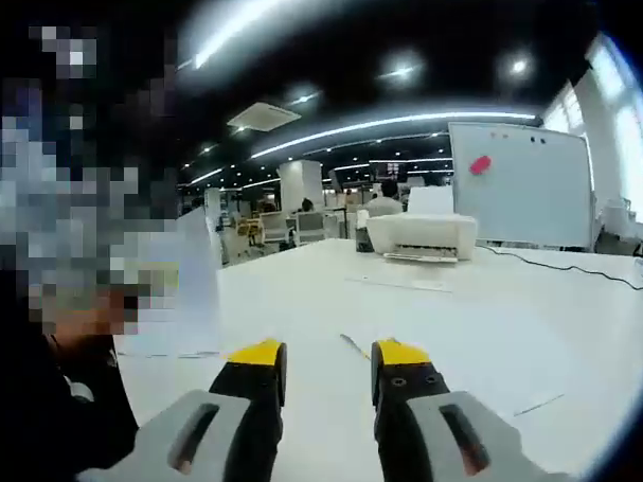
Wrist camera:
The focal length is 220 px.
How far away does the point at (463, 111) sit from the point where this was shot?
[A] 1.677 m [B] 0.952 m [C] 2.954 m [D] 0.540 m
C

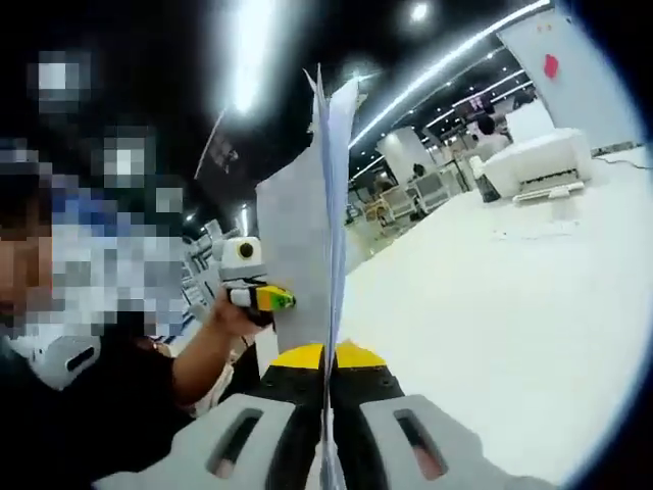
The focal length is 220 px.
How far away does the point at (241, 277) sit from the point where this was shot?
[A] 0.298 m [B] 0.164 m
A

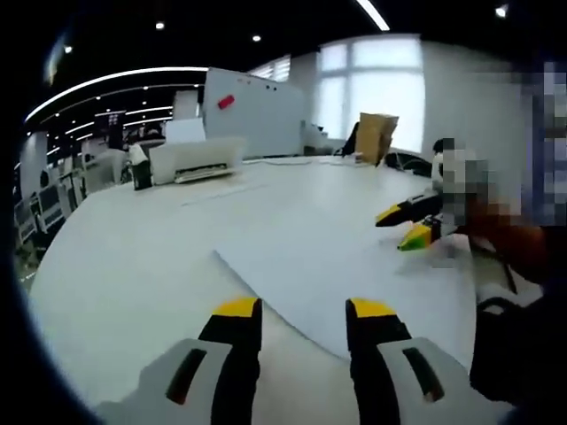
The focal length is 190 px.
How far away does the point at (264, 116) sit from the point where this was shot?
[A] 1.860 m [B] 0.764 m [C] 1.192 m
C

